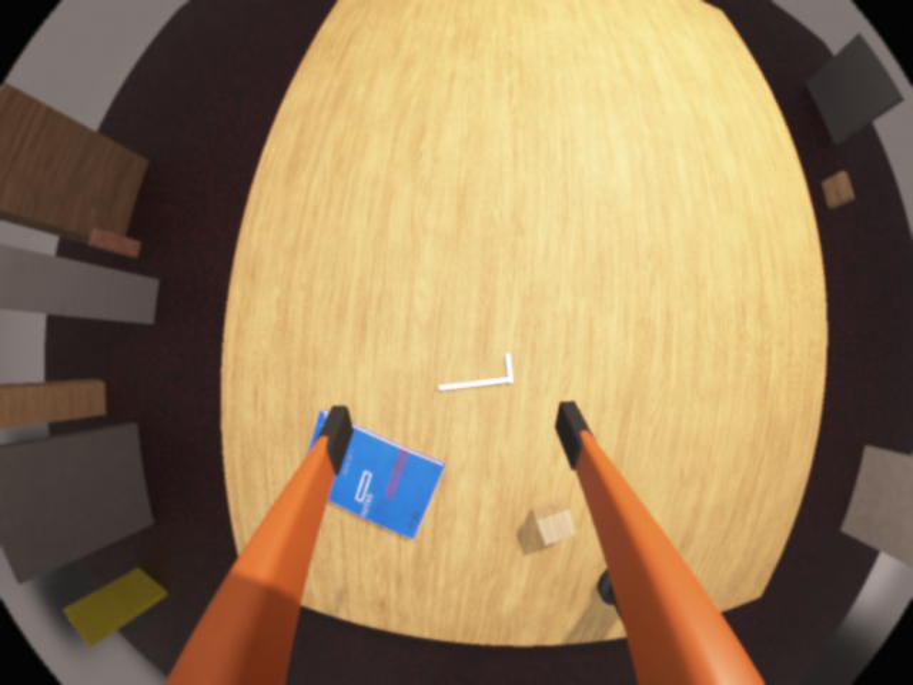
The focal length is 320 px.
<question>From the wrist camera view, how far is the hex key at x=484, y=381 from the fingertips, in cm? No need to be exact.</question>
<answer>28 cm.</answer>
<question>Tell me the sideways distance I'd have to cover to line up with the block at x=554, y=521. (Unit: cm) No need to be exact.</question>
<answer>12 cm to the right.</answer>
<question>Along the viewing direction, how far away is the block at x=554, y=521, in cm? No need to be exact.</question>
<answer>32 cm.</answer>
